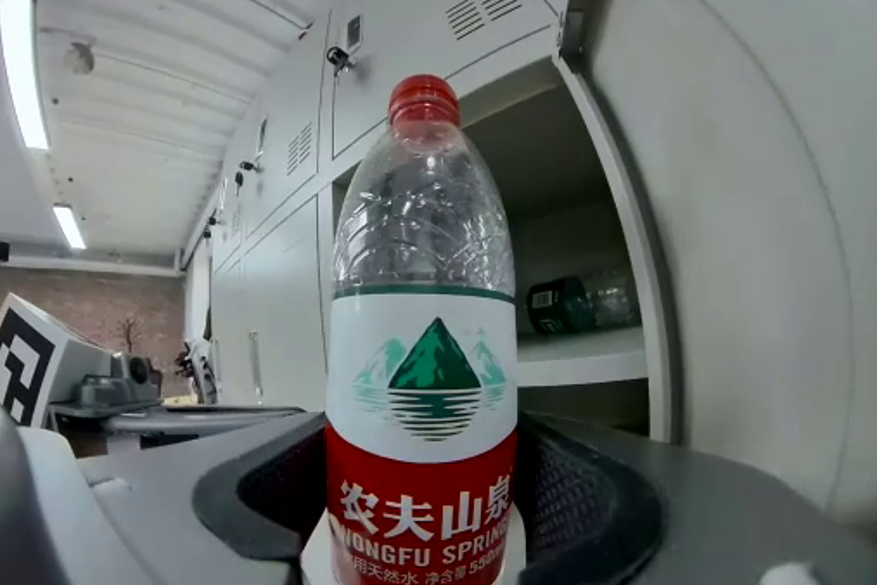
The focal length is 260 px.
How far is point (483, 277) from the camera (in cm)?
7.0
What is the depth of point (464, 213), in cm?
7.4
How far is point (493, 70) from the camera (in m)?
0.162
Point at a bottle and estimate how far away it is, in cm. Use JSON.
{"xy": [424, 355], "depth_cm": 6.1}
